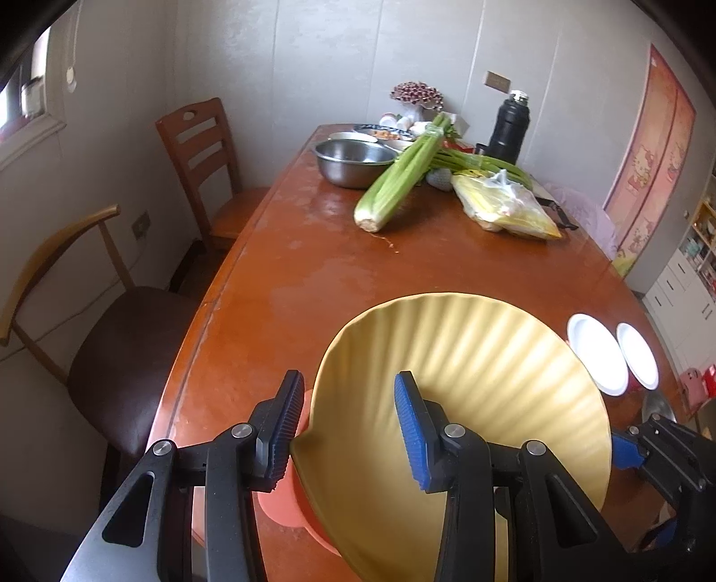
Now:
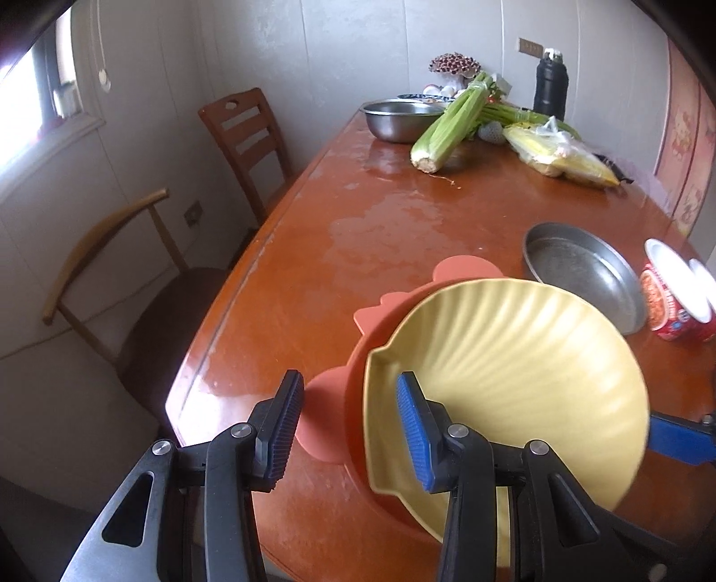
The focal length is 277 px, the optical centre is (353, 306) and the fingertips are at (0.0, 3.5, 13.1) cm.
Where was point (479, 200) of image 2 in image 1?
[414, 267]
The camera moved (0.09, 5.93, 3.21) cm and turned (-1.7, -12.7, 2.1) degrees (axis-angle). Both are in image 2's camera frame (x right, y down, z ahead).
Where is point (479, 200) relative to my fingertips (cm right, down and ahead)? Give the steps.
Match in image 1: (414, 267)
Lens distortion: too large to triangulate
Depth ≈ 28.2 cm
Right of the camera ≈ 14.8 cm
Down from the camera ≈ -12.3 cm
Offset = (right, down, depth) − fingertips = (14.8, -12.3, 28.2) − (0.0, 3.5, 13.1) = (14.8, -15.8, 15.1) cm
Would closing now pinch that exact spot? no
